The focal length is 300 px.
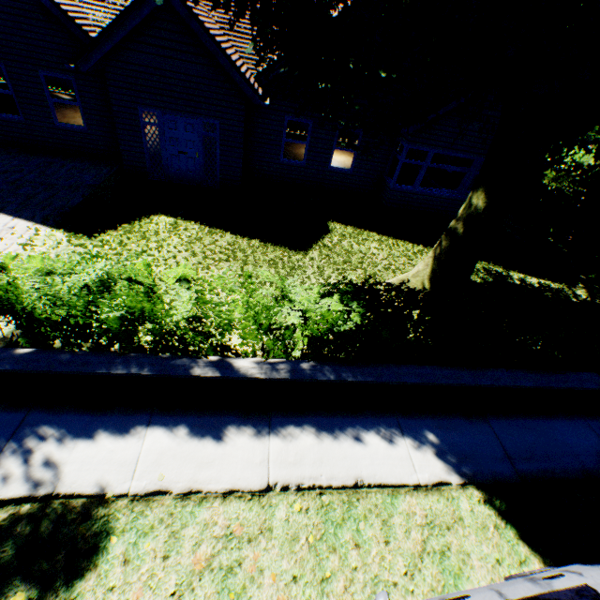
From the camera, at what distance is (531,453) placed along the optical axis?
516cm

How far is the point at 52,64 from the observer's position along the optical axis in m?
9.59

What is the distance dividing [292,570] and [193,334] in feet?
10.4

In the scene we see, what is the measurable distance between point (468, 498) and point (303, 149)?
1780cm

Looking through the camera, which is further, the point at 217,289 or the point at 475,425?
the point at 217,289

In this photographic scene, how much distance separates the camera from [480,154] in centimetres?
1141

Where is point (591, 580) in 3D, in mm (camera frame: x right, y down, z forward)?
(2873, 2771, 2961)

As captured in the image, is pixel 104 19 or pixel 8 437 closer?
pixel 8 437

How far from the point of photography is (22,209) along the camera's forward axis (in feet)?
26.7

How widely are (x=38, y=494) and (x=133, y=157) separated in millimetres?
10435

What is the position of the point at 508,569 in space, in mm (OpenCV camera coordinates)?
(2673, 3453, 3844)

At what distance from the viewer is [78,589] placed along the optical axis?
3082 millimetres

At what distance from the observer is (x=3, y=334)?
200 inches

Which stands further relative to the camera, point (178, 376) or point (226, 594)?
point (178, 376)

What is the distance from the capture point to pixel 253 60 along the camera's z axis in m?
10.2

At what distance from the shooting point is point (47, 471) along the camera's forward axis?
12.4ft

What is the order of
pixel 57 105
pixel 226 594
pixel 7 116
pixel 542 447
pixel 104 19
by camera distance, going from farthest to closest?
pixel 57 105 > pixel 7 116 > pixel 104 19 > pixel 542 447 > pixel 226 594

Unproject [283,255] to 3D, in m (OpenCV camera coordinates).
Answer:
(-0.47, -1.27, 8.56)

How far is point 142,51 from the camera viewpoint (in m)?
8.70

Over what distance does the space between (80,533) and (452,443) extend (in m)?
5.31

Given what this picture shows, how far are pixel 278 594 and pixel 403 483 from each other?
2.15 metres

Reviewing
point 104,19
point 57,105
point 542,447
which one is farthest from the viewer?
point 57,105

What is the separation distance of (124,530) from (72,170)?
457 inches
